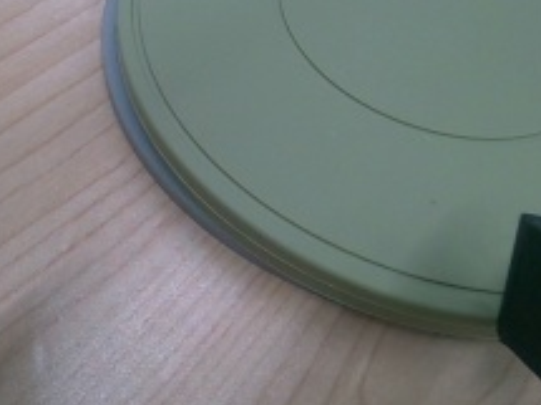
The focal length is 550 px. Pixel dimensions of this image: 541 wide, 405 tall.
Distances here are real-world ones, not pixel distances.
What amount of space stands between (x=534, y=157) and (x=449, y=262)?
3.0cm

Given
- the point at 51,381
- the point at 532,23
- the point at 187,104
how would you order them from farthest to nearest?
the point at 532,23, the point at 187,104, the point at 51,381

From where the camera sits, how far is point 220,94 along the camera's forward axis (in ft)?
0.402

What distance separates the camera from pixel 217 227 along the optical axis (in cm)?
11.8

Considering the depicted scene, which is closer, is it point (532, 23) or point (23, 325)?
point (23, 325)

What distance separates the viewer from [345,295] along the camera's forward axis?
0.371 ft

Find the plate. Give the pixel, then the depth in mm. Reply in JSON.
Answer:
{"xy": [403, 91], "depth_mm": 131}

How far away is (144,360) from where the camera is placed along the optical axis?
0.346 feet

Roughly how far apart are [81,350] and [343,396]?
52 millimetres

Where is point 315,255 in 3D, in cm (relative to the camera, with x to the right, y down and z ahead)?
(0.8, 1.0, 10.9)

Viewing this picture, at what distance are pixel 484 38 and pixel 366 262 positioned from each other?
2.47 inches

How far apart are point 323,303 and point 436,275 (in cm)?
2.5

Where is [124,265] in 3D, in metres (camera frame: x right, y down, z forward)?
(-0.031, 0.014, 0.114)

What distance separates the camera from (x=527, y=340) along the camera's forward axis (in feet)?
0.299

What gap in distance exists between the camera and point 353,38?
0.450 ft

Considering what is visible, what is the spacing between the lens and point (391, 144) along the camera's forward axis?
0.403 feet

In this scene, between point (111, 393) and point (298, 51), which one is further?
point (298, 51)

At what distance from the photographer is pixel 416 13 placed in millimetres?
137
